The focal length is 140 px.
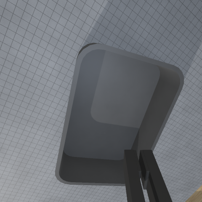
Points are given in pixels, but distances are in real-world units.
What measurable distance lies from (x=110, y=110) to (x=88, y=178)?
0.134 m

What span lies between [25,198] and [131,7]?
1.470ft

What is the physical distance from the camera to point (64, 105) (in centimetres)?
26.6

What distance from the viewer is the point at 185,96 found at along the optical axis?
290mm

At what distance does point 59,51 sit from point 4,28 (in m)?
0.077

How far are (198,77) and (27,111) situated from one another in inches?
13.09

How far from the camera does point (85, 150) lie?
0.307m

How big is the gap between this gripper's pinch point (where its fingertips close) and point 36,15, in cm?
22.6

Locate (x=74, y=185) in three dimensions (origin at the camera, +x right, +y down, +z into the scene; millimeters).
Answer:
(-62, 203, 348)

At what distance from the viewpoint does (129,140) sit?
1.025 ft

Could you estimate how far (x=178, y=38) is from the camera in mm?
243

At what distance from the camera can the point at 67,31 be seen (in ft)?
0.721

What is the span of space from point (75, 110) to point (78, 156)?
0.111 meters

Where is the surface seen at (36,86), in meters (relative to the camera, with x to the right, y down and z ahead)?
(-0.108, -0.023, 0.246)

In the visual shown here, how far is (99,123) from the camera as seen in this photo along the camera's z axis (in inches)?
11.25

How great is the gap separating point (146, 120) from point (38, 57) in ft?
0.728

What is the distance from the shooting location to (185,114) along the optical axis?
309 mm

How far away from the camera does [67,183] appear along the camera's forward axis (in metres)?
0.254

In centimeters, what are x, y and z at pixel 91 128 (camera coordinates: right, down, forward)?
(-1.9, 5.4, 28.8)
